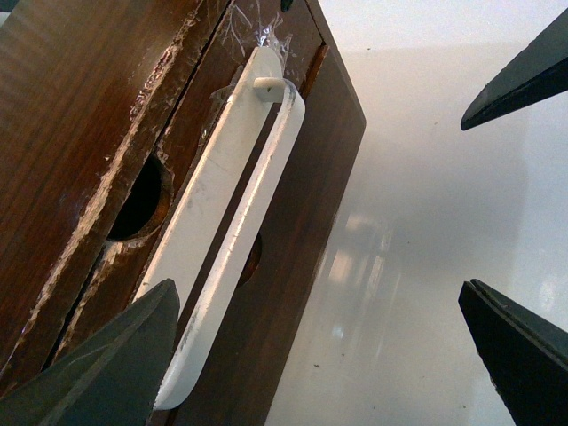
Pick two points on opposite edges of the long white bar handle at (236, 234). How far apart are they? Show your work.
Physical span ≈ 15.2 cm
Edges: (186, 398), (285, 80)
Apparent span = √((285 - 186)² + (398 - 80)²) = 333 px
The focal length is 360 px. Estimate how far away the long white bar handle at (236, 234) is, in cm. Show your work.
Depth = focal length × physical span / apparent span = 360 × 15.2 / 333 = 16.4 cm
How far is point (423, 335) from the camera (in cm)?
25.8
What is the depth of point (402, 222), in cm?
30.1
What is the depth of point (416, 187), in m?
0.308
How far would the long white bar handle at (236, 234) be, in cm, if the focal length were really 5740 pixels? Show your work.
Depth = focal length × physical span / apparent span = 5740 × 15.2 / 333 = 262.0 cm
